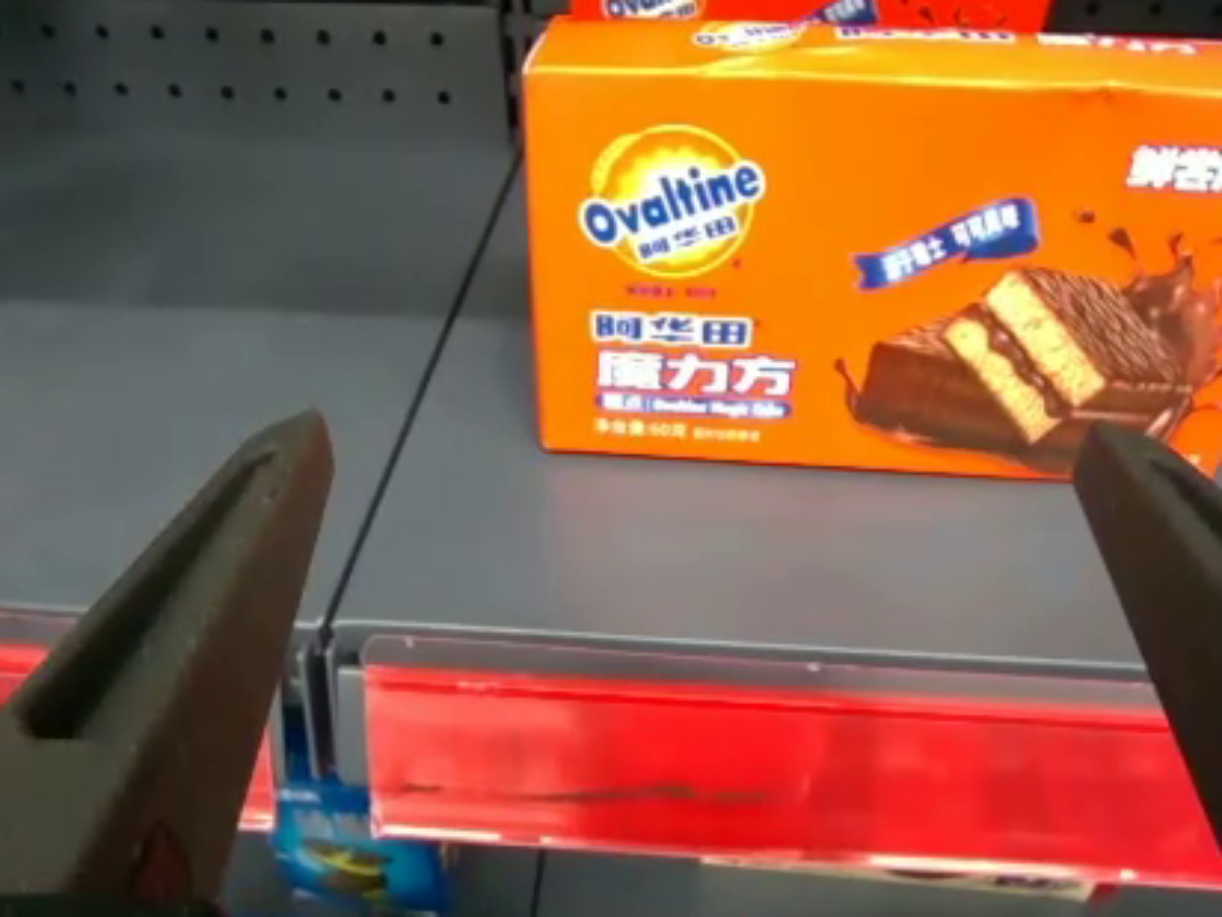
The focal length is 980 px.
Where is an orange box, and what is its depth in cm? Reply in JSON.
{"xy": [926, 244], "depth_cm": 23.7}
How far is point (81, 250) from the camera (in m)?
0.360
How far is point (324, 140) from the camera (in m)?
0.451
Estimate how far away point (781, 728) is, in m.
0.220
